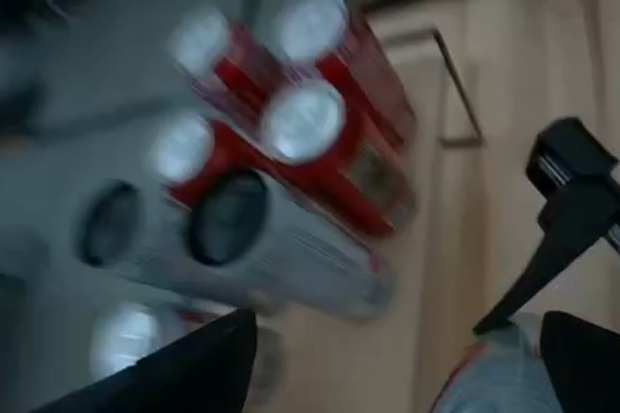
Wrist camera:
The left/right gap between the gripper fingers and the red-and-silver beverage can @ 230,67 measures 10.0 cm left.
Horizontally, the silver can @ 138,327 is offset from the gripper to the left.
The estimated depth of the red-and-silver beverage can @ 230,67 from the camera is 30.4 cm.
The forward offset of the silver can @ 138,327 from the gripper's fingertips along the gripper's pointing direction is 13.9 cm.
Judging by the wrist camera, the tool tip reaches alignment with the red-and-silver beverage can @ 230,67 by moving up.
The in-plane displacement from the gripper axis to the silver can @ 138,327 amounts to 14.4 cm left and 7.6 cm down.
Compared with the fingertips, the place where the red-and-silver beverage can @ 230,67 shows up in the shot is higher.
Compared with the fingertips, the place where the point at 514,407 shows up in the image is lower.
